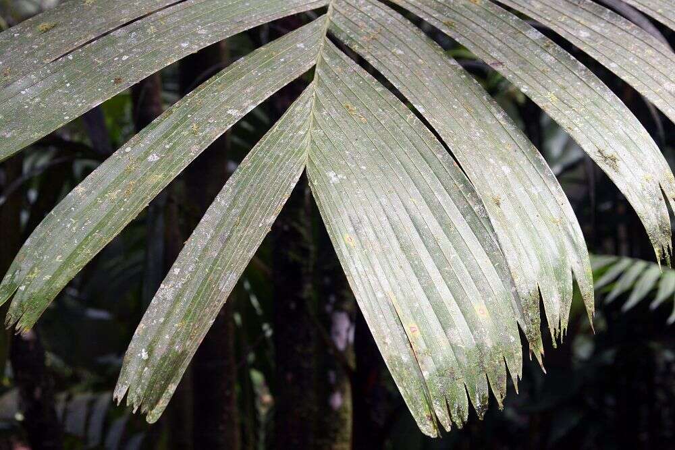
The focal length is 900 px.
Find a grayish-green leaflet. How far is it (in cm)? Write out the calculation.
Pixel: (410, 243)
Edge pixels: (327, 44), (483, 411)
Apparent size = √((483 − 327)² + (411 − 44)²) = 399 px
Physical size ≈ 35.0 cm
Depth = focal length × physical size ÷ apparent size = 900 × 35.0 ÷ 399 = 78.9 cm
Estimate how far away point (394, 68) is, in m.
0.918
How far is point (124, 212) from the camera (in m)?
0.803
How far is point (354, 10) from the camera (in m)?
0.996
